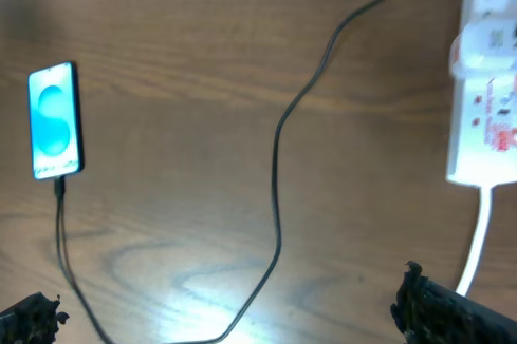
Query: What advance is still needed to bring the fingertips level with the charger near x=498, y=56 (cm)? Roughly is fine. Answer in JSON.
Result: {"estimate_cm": 25}
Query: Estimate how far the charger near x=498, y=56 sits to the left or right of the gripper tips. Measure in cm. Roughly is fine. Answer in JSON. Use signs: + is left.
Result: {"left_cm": -25}
